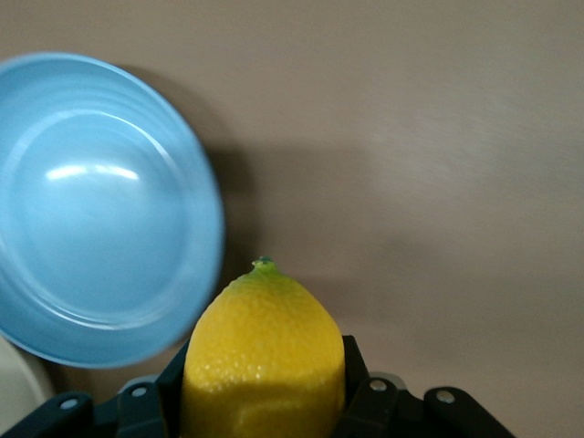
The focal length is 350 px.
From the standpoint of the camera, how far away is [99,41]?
0.740ft

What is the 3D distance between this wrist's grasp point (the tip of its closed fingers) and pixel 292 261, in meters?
0.077

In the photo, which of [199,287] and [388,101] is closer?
[388,101]

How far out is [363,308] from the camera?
9.12 inches

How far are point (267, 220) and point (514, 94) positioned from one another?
0.535ft

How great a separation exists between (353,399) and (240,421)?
34 mm

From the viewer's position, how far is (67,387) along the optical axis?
273mm

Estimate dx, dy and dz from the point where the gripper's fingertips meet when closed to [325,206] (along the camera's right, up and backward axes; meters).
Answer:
(0.030, 0.068, -0.060)

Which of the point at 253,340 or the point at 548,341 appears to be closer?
the point at 253,340

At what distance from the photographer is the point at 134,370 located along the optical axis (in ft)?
0.859

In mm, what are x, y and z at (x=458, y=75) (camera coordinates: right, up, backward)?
(95, 84, -202)

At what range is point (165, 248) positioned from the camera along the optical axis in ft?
0.766

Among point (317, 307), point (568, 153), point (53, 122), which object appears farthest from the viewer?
point (53, 122)

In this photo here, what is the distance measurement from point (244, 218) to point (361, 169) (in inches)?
3.22

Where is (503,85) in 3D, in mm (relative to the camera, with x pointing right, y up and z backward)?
(119, 77, -200)

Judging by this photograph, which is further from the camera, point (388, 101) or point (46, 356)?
point (46, 356)

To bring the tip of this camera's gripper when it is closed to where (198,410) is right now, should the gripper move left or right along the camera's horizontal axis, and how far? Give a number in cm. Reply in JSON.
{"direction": "left", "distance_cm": 1.9}

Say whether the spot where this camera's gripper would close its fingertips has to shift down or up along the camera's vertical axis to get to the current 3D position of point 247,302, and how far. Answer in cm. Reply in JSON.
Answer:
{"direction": "up", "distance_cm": 3.1}

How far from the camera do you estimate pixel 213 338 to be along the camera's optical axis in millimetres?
118

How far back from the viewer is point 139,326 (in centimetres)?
24.1

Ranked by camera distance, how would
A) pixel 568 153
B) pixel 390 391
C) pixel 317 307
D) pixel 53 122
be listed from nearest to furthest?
pixel 390 391 → pixel 317 307 → pixel 568 153 → pixel 53 122

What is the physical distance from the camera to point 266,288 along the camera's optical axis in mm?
132

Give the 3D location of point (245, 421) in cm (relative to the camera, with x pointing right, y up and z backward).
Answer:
(-1.4, -5.9, -10.2)

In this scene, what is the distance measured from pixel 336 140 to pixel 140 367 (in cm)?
21.6

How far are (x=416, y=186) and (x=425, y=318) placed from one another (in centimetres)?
8.5

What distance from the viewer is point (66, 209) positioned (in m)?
0.239

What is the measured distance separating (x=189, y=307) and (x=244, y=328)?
0.417 feet
